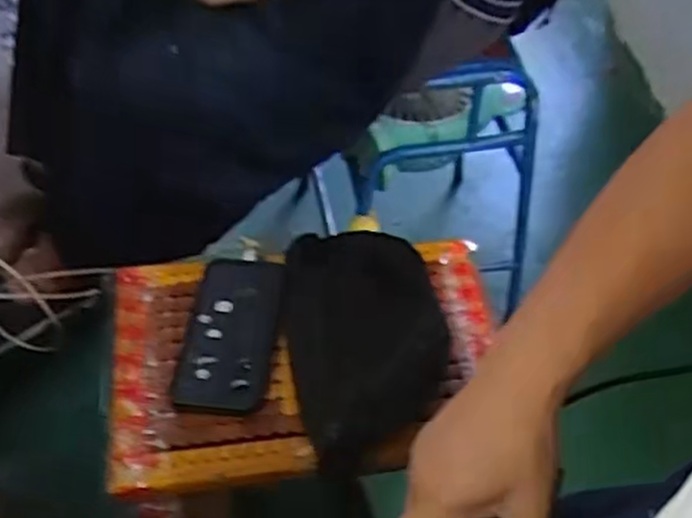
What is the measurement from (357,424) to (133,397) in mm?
199

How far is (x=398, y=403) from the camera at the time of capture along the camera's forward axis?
0.637 m

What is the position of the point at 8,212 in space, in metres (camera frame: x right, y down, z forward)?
(-0.584, -0.077, 1.358)

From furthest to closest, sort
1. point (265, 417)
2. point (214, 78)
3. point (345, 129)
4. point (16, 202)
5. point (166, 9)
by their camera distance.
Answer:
point (16, 202)
point (345, 129)
point (214, 78)
point (166, 9)
point (265, 417)

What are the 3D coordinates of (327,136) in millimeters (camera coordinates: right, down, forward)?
(-23, -155, 1012)

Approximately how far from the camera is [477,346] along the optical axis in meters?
0.708

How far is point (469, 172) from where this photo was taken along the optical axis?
1.641m

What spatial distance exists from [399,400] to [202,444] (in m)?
0.169

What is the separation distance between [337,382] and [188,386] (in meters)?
0.131

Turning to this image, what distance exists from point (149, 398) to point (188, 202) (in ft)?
1.427

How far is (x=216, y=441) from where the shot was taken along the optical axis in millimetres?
632

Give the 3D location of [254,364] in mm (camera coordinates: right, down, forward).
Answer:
(-80, 94, 670)

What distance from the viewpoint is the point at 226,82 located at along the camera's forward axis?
2.977 feet

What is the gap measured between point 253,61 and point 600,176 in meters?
1.348

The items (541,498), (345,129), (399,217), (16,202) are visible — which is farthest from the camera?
(399,217)

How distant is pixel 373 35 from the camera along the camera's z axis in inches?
35.81

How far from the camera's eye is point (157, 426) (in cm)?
63.9

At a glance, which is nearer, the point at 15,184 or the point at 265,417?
the point at 265,417

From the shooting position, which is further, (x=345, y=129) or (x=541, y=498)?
(x=345, y=129)

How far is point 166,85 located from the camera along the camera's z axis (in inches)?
35.67

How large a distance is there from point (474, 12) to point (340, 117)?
0.674 ft

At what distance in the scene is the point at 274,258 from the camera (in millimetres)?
774

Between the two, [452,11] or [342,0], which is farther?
[452,11]
